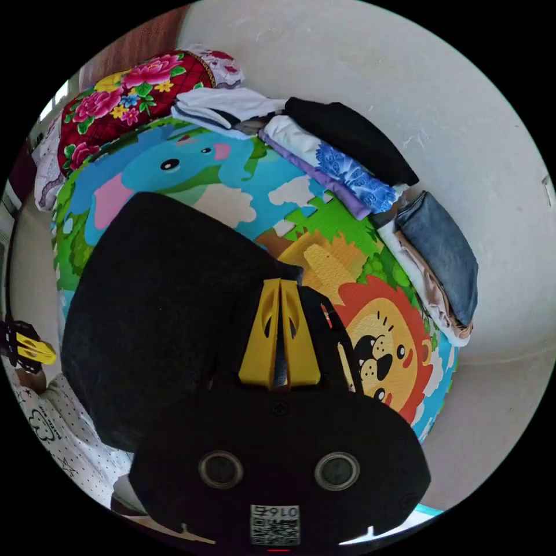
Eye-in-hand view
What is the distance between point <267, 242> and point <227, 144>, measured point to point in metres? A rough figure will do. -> about 0.42m
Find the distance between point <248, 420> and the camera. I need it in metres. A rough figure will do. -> about 0.04m
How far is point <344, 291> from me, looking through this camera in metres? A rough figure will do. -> about 0.35m
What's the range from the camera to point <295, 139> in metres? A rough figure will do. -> about 0.37m
